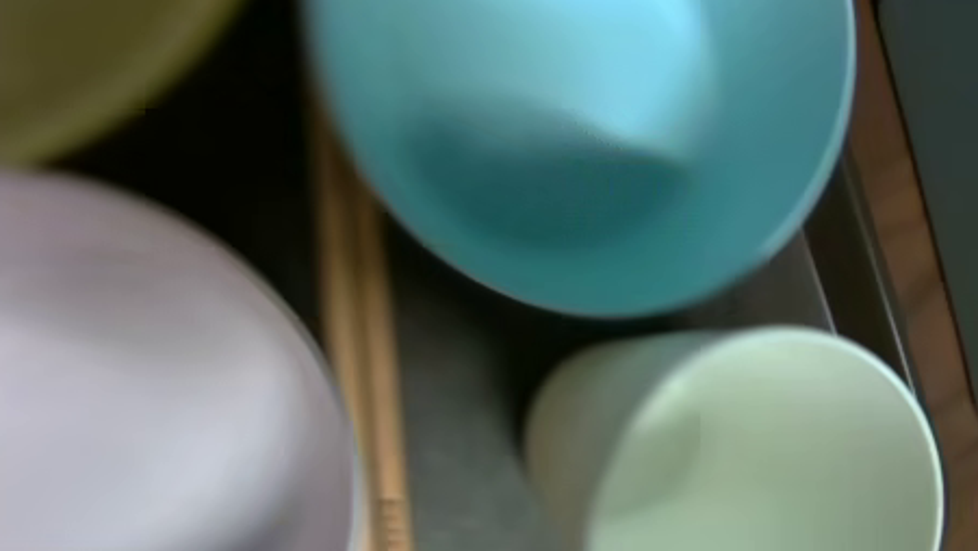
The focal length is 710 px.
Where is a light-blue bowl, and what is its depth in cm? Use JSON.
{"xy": [608, 231], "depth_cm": 18.9}
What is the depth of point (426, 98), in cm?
17.7
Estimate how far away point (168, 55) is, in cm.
15.6
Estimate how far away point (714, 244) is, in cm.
16.5
